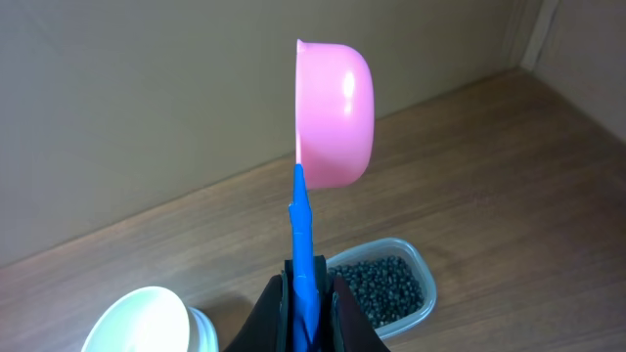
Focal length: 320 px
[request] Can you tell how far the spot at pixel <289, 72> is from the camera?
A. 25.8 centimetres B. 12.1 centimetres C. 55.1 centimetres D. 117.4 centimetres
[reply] C
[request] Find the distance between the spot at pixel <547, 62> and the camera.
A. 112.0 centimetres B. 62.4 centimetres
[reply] B
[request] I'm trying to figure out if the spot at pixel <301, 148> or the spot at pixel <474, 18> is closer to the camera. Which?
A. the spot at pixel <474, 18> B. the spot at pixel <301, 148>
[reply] B
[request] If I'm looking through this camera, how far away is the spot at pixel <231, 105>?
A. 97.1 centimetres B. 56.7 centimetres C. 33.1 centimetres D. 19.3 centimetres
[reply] B
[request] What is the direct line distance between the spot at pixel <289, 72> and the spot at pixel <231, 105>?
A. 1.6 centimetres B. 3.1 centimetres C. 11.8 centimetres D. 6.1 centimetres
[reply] C
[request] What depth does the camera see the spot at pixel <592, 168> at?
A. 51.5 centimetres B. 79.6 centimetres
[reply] A
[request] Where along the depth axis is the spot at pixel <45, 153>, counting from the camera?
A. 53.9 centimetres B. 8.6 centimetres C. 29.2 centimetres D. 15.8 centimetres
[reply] A
